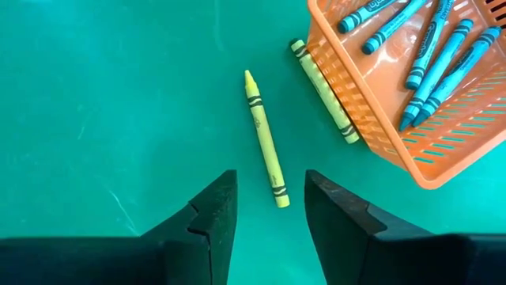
Prompt: How far apart sideways are the gripper tips and the darker green crayon near (323, 90), and in what direction?
Options: 3.7 centimeters to the right | 3.7 centimeters to the left
Response: 3.7 centimeters to the right

Prompt: If the hand keeps moving straight where it points, how far until the fingertips are level with the darker green crayon near (323, 90)?
Options: 4.6 centimeters | 2.8 centimeters | 7.5 centimeters
Response: 7.5 centimeters

Prompt: How far ahead of the fingertips, in the direction they point, is the thin yellow-green wax crayon near (265, 149)?
Options: 5.9 centimeters | 11.6 centimeters
Response: 5.9 centimeters

